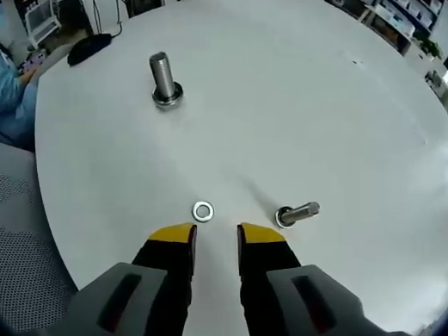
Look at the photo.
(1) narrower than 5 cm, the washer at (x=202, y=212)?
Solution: Yes
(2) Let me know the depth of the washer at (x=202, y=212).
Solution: 0.153 m
